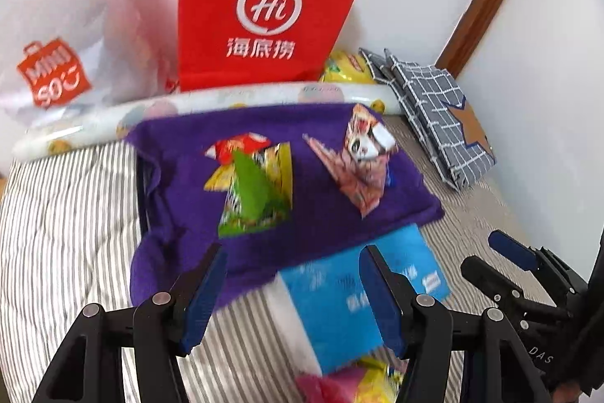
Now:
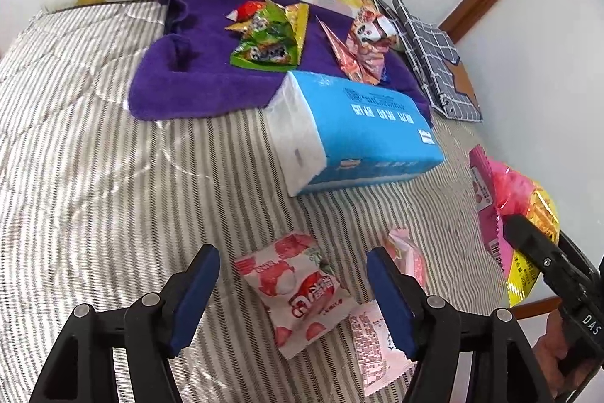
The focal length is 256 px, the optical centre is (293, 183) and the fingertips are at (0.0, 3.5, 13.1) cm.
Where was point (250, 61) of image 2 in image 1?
[239, 229]
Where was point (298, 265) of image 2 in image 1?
out of view
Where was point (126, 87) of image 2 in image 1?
[127, 283]
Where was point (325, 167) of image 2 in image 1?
[323, 377]
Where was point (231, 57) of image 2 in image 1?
[219, 229]
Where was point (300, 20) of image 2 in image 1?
[284, 164]
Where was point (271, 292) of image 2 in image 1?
out of view
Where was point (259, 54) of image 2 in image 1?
[246, 225]
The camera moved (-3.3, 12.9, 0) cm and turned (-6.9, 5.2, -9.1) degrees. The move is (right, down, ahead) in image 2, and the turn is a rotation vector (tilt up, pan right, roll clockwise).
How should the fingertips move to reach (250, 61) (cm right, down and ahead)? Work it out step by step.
Match in image 1: (239, 229)
Lens distortion: too large to triangulate
Depth ≈ 23.7 cm
Right of the camera ≈ -4.3 cm
Down from the camera ≈ -12.4 cm
Offset = (right, down, depth) - fingertips = (-4.3, -12.4, 23.7) - (0.0, 3.5, 13.1) = (-4.3, -15.9, 10.6) cm
Between the fingers? no
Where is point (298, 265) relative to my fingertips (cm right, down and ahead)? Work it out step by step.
Match in image 1: out of view, so can't triangulate
Depth ≈ 15.0 cm
Right of the camera ≈ 0.3 cm
Down from the camera ≈ 5.0 cm
Offset = (right, down, depth) - fingertips = (0.3, 5.0, 15.0) - (0.0, 3.5, 13.1) = (0.3, 1.5, 1.9) cm
Between the fingers? no
